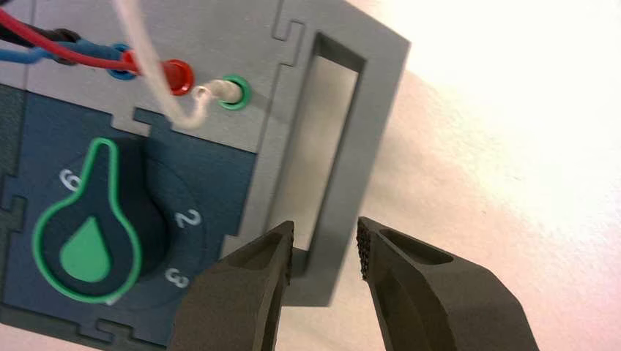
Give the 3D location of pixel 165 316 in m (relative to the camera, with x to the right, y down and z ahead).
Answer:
(-0.061, 0.061, 0.132)

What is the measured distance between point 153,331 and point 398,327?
103mm

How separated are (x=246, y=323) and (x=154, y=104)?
0.092m

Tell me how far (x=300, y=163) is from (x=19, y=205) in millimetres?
142

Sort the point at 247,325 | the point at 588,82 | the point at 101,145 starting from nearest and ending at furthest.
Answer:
the point at 247,325 → the point at 101,145 → the point at 588,82

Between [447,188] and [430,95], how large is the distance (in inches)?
2.49

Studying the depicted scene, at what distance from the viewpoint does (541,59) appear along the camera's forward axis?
0.194m

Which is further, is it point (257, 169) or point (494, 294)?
point (257, 169)

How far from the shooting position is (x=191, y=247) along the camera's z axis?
5.02 inches

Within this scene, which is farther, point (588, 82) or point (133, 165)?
point (588, 82)

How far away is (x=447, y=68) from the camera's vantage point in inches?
7.74

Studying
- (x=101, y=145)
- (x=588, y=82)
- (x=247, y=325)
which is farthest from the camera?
(x=588, y=82)

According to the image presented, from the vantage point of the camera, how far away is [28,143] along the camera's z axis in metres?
0.123

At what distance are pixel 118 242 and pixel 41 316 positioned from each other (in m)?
0.066

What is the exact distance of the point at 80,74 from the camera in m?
0.120

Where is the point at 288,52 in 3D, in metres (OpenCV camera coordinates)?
(-0.008, -0.047, 0.120)

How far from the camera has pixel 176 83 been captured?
4.63 inches

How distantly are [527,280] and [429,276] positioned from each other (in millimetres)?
192

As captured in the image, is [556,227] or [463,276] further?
[556,227]

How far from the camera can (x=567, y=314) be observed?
0.731 ft

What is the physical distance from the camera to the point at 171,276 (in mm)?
130

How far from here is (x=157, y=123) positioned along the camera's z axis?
122 millimetres

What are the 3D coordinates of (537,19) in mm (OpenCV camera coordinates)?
(140, -95, 190)
